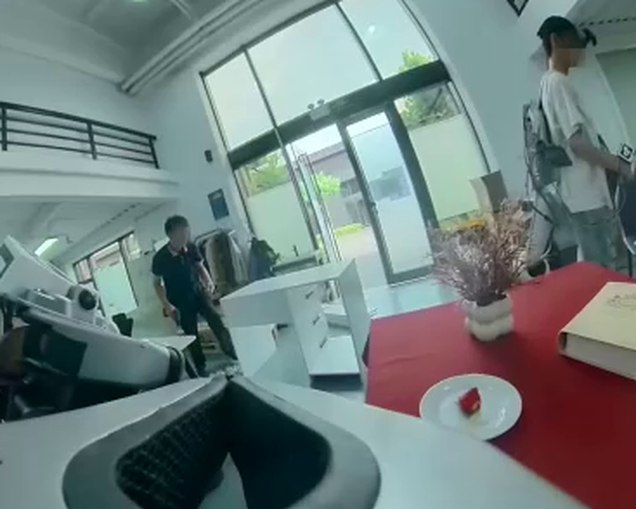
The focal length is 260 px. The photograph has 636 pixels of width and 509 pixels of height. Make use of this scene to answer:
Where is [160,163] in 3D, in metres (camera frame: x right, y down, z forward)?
(-2.690, -1.651, 3.857)

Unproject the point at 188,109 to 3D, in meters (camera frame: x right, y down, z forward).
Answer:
(-2.044, -2.491, 3.655)

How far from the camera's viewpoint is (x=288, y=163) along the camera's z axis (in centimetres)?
383.2

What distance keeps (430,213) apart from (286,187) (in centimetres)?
206.2

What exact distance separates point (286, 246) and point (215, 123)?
2.349 m

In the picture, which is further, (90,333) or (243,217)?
(243,217)

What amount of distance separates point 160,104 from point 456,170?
4.881 m

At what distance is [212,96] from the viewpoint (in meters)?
3.769

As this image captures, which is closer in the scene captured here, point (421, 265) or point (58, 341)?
point (58, 341)

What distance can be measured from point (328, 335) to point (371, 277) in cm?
173.5

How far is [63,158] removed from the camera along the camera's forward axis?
2000mm

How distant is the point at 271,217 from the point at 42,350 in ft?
13.081

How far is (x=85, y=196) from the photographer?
2330 millimetres

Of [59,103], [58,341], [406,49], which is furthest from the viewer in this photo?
[406,49]

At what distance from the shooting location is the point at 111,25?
2479 mm

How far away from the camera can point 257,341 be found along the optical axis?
7.717 feet

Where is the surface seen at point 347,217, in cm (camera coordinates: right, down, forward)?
(43.2, -53.3, 387.9)

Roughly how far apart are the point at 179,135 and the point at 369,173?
3.147m

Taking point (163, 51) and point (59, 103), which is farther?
point (163, 51)

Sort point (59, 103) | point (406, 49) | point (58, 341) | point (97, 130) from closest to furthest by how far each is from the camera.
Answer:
point (58, 341)
point (59, 103)
point (97, 130)
point (406, 49)

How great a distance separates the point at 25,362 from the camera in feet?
0.286

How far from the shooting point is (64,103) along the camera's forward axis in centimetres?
212.9

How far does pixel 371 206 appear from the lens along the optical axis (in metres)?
3.778
